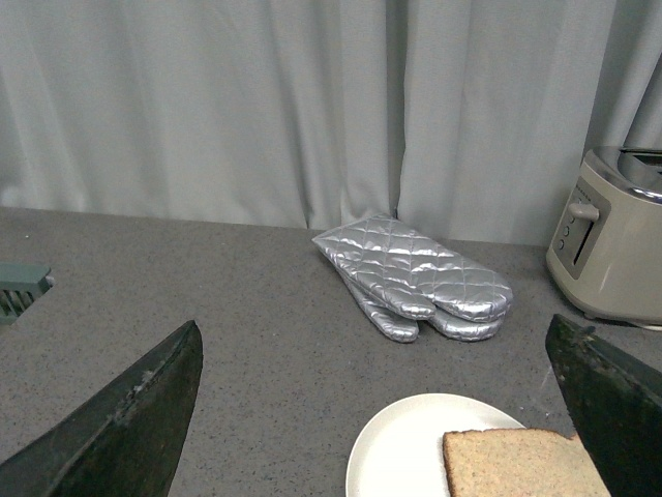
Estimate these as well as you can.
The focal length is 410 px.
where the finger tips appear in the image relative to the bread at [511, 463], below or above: above
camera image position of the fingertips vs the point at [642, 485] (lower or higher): higher
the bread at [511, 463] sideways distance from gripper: right by 14.5 cm
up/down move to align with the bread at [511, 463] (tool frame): down by 26.4 cm
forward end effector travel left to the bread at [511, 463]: 13.6 cm
